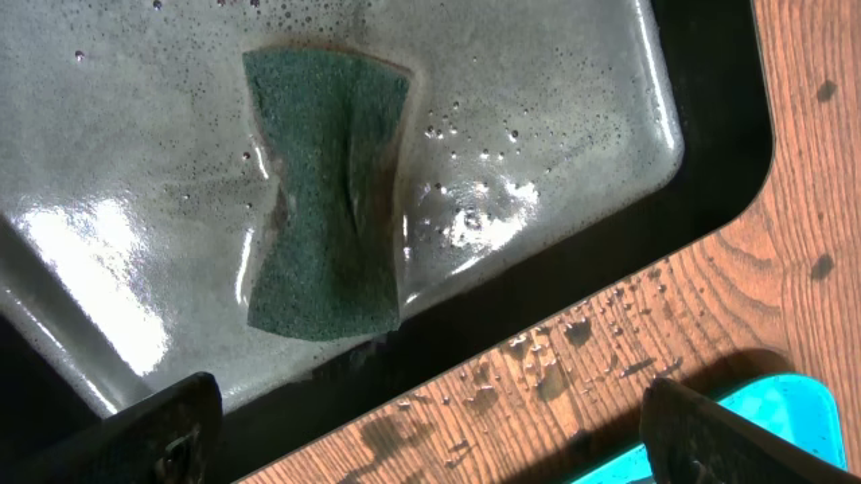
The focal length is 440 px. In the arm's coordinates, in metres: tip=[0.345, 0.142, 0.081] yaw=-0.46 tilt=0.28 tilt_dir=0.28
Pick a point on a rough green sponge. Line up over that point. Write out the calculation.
Rough green sponge: pixel (327, 94)
Where the gripper would land: (393, 296)
Offset right in the picture ≈ -0.019 m
Offset up in the picture ≈ 0.065 m
Picture right, in the arm's axes = (cos(yaw), sin(yaw)) = (cos(-0.46), sin(-0.46)) = (0.896, -0.444)
Picture up, in the arm's axes = (-sin(yaw), cos(yaw)) = (0.444, 0.896)
Move = offset right × picture right + offset up × picture up = -0.019 × (0.896, -0.444) + 0.065 × (0.444, 0.896) = (0.012, 0.067) m
New position = tip + move = (0.345, 0.142) + (0.012, 0.067) = (0.357, 0.209) m
Length of the move = √(0.012² + 0.067²) = 0.068 m
Lined up to begin with (within 0.02 m)? 0.068 ≥ 0.02, so no
